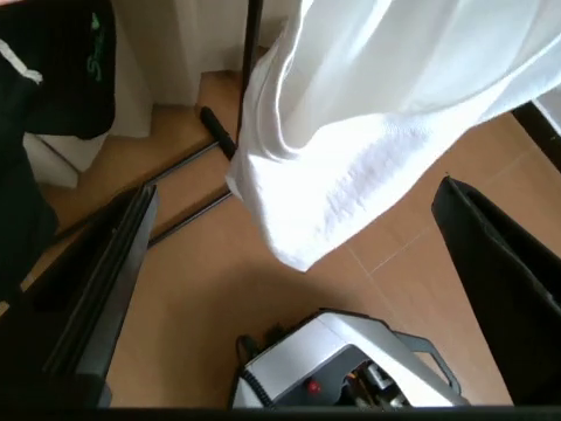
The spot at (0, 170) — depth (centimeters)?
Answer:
39.0 centimeters
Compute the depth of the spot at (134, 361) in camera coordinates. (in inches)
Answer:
41.4 inches
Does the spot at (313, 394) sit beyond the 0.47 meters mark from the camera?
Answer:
yep
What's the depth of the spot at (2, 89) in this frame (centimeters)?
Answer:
36.6 centimeters
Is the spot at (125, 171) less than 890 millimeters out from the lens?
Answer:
nope
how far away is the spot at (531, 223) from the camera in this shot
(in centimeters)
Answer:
129.6 centimeters
